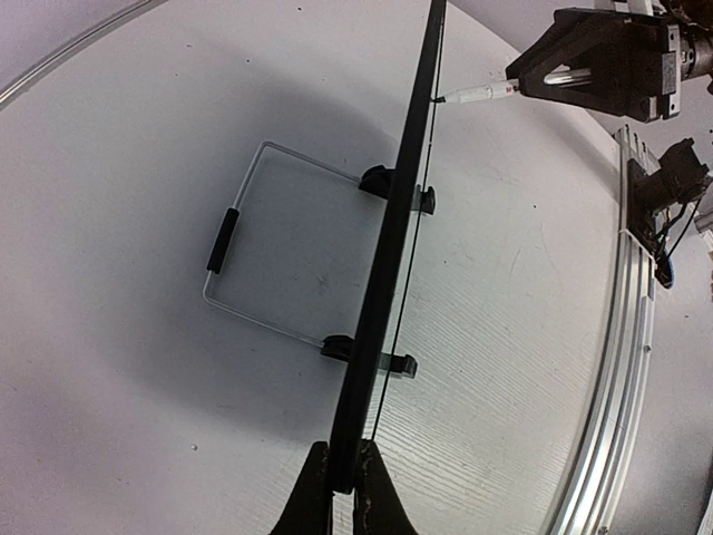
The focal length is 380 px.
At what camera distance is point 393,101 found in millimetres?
412

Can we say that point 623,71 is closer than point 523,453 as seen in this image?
Yes

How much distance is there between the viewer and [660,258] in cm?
48.0

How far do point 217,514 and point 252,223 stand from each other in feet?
0.746

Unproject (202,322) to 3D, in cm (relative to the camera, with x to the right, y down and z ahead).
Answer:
(-10.7, 4.6, 26.4)

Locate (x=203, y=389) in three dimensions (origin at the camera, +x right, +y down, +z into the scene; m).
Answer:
(-0.102, 0.092, 0.246)

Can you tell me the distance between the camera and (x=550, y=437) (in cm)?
31.6

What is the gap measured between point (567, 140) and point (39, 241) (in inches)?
27.13

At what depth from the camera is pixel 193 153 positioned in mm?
312

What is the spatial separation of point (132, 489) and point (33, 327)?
0.464ft

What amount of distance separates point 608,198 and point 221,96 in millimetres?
571

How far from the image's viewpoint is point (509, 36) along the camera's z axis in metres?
0.586

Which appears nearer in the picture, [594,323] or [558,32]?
[558,32]

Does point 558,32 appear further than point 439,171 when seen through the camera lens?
No

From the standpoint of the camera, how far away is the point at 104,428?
21.2 centimetres

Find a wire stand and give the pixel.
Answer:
(240,269)

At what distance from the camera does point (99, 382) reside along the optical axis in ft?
0.732

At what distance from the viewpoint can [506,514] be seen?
0.897 feet
